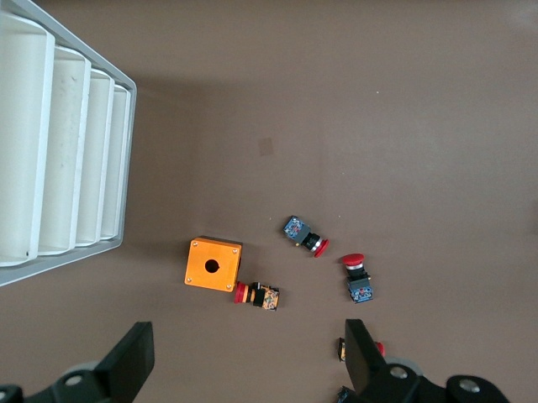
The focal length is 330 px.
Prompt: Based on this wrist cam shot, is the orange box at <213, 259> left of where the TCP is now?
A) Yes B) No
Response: A)

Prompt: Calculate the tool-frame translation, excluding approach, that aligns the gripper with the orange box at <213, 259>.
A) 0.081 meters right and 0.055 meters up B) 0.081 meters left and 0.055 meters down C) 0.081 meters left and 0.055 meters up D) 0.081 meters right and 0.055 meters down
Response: B)

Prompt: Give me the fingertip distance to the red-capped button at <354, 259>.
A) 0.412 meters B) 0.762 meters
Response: A)

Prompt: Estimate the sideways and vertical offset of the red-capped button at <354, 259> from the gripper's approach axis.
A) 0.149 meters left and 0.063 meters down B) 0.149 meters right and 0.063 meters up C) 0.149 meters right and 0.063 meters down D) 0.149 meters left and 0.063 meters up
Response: C)

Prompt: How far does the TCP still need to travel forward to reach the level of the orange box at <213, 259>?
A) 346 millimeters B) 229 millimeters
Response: A)

